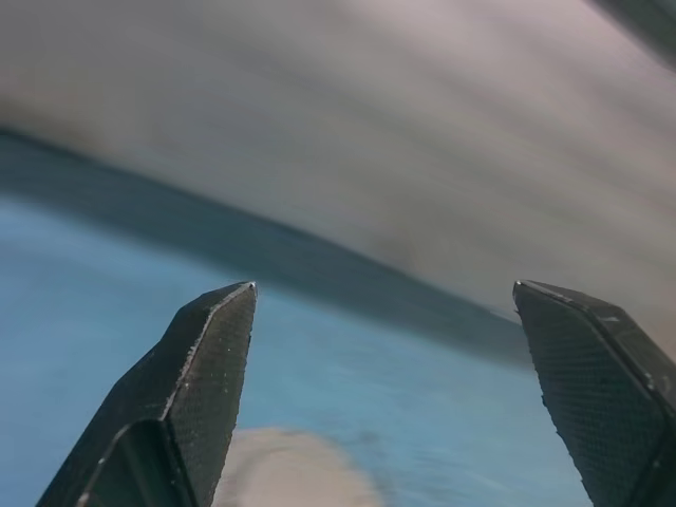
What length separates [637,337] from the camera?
0.070m

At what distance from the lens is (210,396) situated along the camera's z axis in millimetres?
75

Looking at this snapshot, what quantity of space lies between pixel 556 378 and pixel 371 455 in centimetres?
25.8

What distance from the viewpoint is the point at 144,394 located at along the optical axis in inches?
2.45

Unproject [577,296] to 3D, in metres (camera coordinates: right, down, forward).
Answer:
(0.049, 0.008, 0.086)

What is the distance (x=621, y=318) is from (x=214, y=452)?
0.256 feet

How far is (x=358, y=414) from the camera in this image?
1.143 ft

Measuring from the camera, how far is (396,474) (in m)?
0.305

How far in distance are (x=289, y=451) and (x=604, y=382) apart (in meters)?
0.253

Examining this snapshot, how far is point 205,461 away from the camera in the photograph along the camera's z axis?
7.2 centimetres

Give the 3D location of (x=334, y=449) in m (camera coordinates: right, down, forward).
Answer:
(-0.004, 0.142, 0.302)

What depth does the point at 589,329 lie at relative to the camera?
0.074 meters

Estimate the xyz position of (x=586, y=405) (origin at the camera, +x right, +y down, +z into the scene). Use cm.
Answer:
(4.6, 2.8, 7.6)

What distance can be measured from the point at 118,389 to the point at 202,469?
2.0cm

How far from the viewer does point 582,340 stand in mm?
77

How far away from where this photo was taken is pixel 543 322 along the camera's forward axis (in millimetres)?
92

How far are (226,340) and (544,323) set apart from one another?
6.9cm
